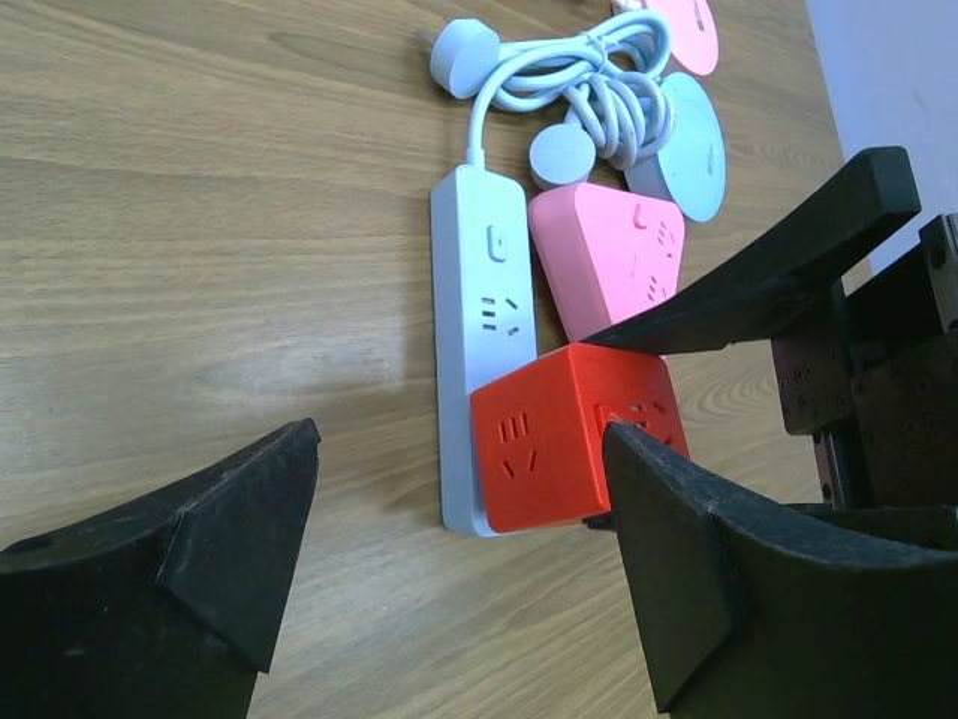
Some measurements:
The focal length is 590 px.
<question>Counting objects from the left edge of the photo, would the light blue disc be counted before the white power strip?</question>
<answer>no</answer>
<question>Suppose a calibration error shifted a marker from the white power strip to the light blue disc. In which direction is the shift, right or left?</question>
<answer>right</answer>
<question>From the camera's point of view, which way should the gripper move to reach the pink cube adapter, right or left?</question>
<answer>right</answer>
